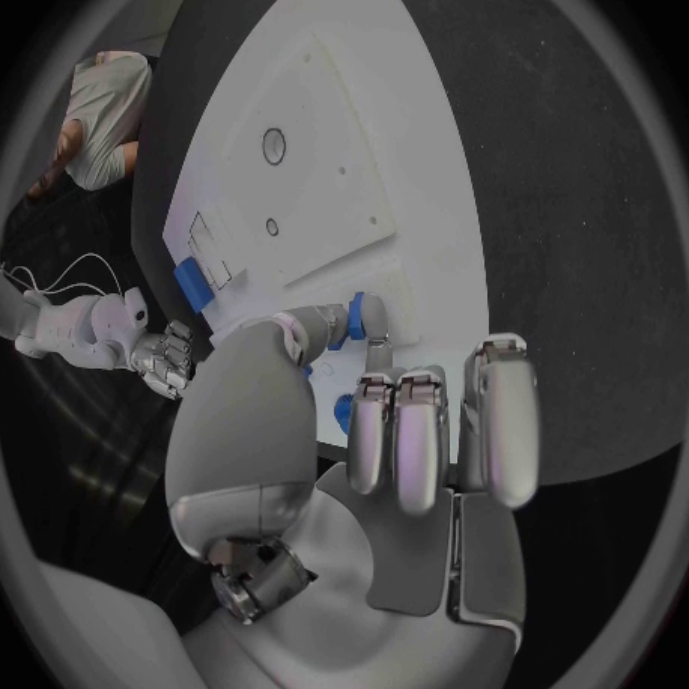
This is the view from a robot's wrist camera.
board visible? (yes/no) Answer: Yes
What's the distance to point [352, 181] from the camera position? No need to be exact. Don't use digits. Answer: Four inches
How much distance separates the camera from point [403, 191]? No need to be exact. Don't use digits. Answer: Four inches
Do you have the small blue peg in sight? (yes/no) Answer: Yes
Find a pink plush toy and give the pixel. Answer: Not in this picture
